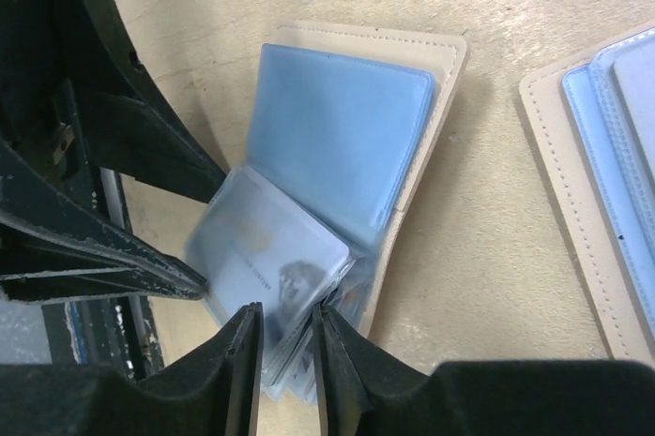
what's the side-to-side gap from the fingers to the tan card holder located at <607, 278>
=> Right 10.2 cm.
